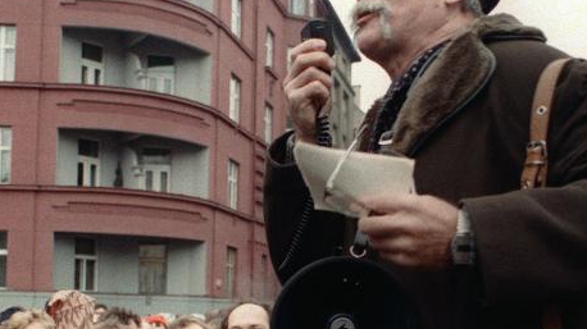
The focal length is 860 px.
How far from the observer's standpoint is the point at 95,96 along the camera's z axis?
26547 mm

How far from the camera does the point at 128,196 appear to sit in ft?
87.2

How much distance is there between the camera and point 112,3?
26939mm

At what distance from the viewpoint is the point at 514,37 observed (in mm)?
1793

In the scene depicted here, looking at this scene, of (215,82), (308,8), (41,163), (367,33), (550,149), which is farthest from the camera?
(308,8)

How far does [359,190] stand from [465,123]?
310 mm

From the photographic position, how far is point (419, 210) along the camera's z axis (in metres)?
1.45

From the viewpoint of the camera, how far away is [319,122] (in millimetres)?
1897

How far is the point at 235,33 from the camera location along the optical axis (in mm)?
33607

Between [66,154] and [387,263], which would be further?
[66,154]

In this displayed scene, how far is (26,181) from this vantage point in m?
25.7

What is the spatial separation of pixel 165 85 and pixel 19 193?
719cm

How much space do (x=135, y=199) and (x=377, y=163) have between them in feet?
84.7

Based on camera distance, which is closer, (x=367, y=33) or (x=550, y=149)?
(x=550, y=149)

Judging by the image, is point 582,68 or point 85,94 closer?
point 582,68

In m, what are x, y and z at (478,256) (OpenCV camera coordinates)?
(0.30, 0.15, 1.45)

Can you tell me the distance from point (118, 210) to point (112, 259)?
2010mm

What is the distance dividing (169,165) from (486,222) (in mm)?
29060

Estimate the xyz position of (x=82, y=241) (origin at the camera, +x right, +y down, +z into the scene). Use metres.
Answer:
(-6.83, 2.48, 27.13)

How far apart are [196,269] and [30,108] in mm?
7829

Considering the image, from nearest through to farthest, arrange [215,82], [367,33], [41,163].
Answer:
[367,33]
[41,163]
[215,82]

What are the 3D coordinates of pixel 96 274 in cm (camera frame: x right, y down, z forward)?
(-639, 356, 2715)

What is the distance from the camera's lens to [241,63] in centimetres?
3414
